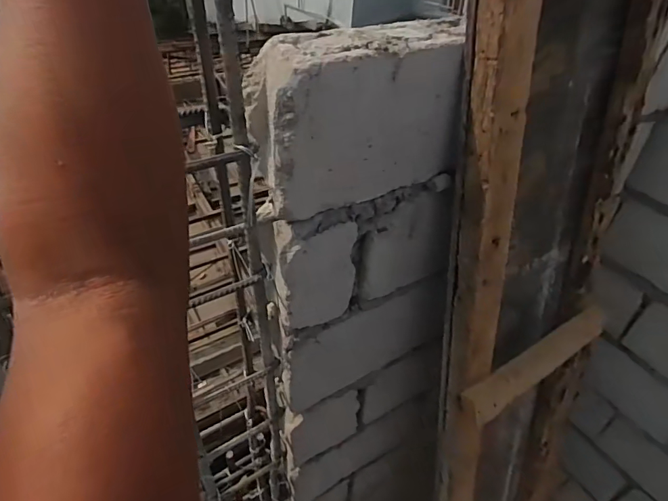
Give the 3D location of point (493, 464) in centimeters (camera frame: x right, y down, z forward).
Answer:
(41.5, 55.6, 117.1)

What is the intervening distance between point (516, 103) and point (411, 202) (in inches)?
7.69

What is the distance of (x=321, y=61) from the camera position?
475 mm

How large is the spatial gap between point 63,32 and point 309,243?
0.423 metres

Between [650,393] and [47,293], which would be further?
[650,393]

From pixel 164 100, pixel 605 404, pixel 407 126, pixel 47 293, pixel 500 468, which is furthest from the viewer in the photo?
pixel 605 404

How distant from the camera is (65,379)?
0.621 feet

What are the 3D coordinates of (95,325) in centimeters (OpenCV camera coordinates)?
(-11.0, 3.5, 20.7)

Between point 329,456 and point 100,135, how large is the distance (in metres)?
0.958

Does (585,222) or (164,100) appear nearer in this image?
(164,100)

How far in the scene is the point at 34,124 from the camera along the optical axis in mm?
209

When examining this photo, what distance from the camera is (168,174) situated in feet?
0.833

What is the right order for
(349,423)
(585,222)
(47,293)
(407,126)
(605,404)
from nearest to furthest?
1. (47,293)
2. (407,126)
3. (585,222)
4. (349,423)
5. (605,404)

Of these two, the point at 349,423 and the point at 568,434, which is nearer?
the point at 349,423

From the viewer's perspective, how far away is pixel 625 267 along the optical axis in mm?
1204

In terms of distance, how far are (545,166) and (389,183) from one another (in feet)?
0.988

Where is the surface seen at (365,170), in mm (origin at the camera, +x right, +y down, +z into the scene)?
(41, -106, 598)

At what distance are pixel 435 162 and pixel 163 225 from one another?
0.488 metres

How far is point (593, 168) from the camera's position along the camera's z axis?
30.99 inches

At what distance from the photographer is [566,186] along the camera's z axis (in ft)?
2.591

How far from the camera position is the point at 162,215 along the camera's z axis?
0.822 ft

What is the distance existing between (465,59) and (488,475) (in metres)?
1.073

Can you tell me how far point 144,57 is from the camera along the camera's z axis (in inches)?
9.26
